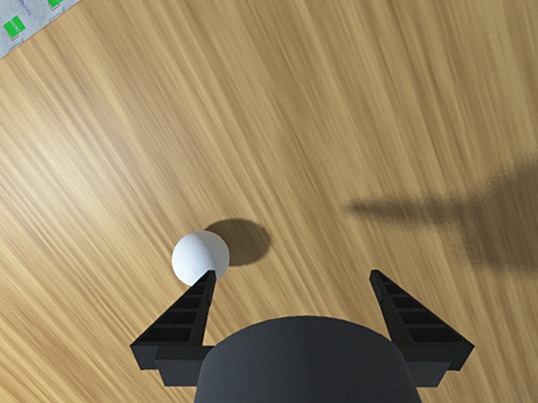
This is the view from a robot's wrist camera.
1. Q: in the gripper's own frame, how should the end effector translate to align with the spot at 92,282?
Centering the claw on the spot at 92,282 means moving it 16.2 cm to the left and 7.6 cm down.
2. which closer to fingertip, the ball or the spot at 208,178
The fingertips lie closer to one of the ball and the spot at 208,178: the ball.
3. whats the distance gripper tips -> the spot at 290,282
The spot at 290,282 lies roughly 8.8 cm from the fingertips.
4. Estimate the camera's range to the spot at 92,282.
The image puts the spot at 92,282 at a depth of 24.0 cm.
